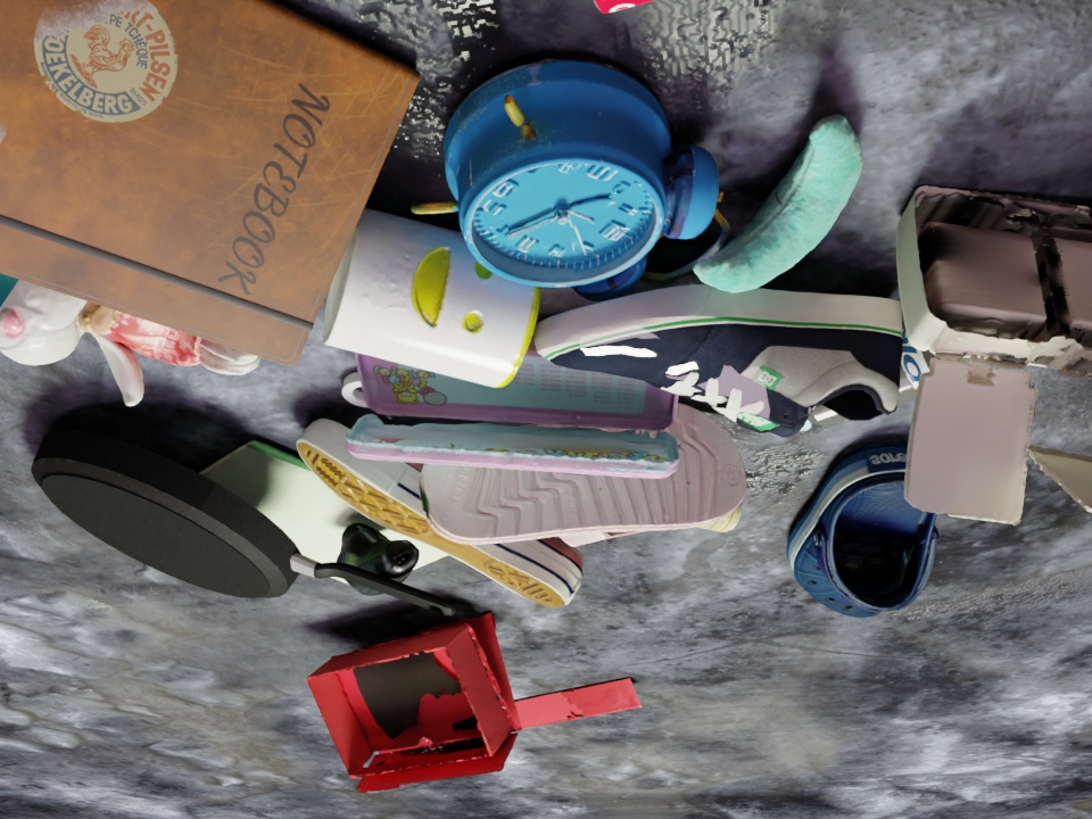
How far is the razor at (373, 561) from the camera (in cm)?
87.2
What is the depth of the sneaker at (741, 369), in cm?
60.9
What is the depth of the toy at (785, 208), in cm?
54.2
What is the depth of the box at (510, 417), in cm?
68.2
